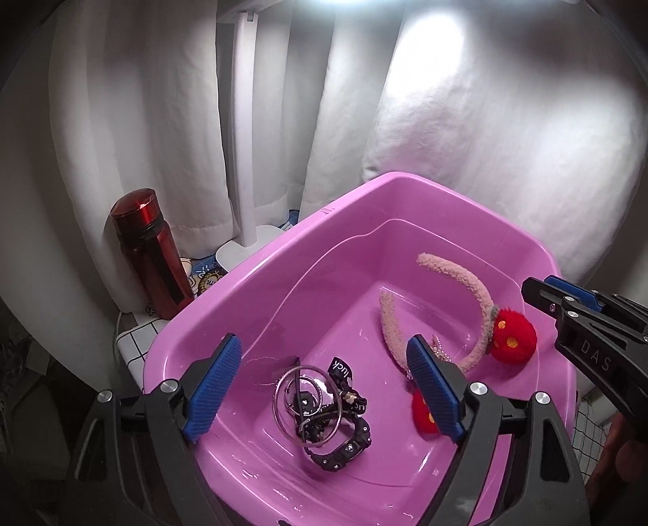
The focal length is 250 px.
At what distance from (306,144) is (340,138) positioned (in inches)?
4.04

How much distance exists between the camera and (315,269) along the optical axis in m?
0.217

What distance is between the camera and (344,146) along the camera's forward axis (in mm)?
362

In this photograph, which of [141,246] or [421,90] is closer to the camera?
[421,90]

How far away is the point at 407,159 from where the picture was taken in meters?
0.277

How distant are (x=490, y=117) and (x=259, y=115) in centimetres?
31.7

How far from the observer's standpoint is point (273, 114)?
31.4 centimetres

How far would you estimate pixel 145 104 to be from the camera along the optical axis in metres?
0.208

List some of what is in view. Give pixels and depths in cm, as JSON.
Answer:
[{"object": "red metal bottle", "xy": [150, 255], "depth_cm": 23.8}, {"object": "pink plastic tub", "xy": [284, 259], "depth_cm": 17.1}, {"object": "black watch", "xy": [344, 445], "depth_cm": 18.5}, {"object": "fuzzy pink headband", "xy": [458, 275], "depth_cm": 27.4}, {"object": "white lamp stand", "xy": [247, 162], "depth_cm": 31.5}, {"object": "white grid-patterned cloth", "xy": [136, 344], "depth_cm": 26.3}]

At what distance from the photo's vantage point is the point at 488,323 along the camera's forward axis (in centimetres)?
23.5

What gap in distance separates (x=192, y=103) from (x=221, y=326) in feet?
0.891

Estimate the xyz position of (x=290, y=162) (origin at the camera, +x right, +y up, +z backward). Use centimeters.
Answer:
(-6.5, 20.7, -44.1)

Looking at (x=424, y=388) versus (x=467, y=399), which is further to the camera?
(x=424, y=388)

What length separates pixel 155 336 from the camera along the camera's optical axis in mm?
285

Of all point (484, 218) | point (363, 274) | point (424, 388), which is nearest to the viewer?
point (424, 388)

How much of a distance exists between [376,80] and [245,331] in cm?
36.4

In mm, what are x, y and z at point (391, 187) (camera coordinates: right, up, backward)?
(82, 102, -284)

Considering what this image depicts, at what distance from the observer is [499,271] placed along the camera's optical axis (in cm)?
27.4
